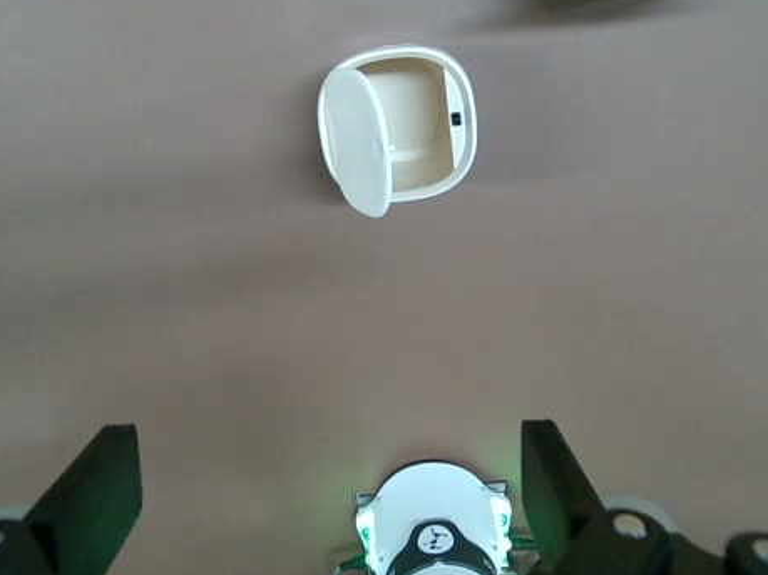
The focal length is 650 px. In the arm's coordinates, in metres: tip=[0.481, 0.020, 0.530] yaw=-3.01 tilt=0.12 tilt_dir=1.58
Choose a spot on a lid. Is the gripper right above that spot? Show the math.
Lid: pixel (353, 116)
Going straight down, the gripper lands at: (373, 140)
Gap right in the image ≈ -0.017 m
Gap up in the image ≈ 0.019 m
Image right, in the arm's axes = (cos(yaw), sin(yaw)) = (cos(-3.01), sin(-3.01)) = (-0.991, -0.131)
Image up, in the arm's axes = (-sin(yaw), cos(yaw)) = (0.131, -0.991)
Move = gap right · image right + gap up · image up = -0.017 · (-0.991, -0.131) + 0.019 · (0.131, -0.991) = (0.019, -0.017) m
Target = tip + move = (0.481, 0.020) + (0.019, -0.017) = (0.500, 0.003) m
Length of the move = √(0.019² + (-0.017)²) = 0.025 m
Lined up (within 0.02 m)? 0.025 ≥ 0.02, so no
